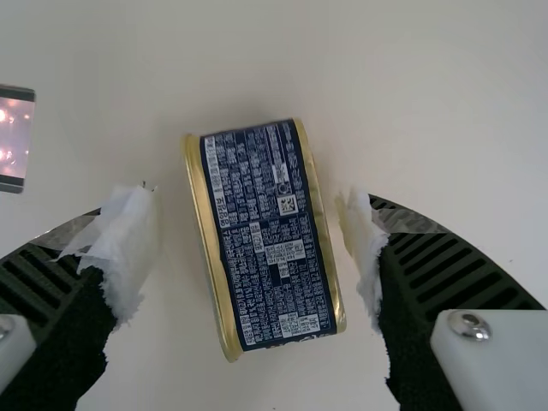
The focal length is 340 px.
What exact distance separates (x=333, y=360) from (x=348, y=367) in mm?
10

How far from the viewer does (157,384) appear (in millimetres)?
194

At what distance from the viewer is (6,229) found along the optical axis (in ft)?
0.647

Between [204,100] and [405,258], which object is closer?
[405,258]

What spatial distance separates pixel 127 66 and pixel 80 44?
0.098ft

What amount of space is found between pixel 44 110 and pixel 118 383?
0.167 meters

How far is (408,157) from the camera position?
0.187 m

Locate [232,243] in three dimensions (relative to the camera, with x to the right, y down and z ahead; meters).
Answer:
(-0.017, 0.017, 0.134)

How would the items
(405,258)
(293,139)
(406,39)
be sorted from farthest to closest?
(406,39), (293,139), (405,258)

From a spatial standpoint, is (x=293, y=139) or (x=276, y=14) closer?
(x=293, y=139)

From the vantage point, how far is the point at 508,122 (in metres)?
0.185

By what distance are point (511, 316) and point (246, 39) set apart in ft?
0.577

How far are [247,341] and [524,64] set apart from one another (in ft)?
0.675

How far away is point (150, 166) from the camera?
0.193m

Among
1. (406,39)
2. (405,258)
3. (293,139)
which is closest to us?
(405,258)

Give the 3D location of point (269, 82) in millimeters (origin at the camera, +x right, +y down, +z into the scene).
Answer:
(-3, -66, 187)

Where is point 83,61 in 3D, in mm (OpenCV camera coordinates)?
(-109, -79, 189)

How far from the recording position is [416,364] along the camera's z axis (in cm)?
7.3

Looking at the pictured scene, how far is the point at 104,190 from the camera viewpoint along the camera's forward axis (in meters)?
0.195

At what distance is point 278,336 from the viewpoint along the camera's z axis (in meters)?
0.135

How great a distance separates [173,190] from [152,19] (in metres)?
0.097

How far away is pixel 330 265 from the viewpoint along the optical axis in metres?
0.135

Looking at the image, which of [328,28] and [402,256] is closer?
[402,256]
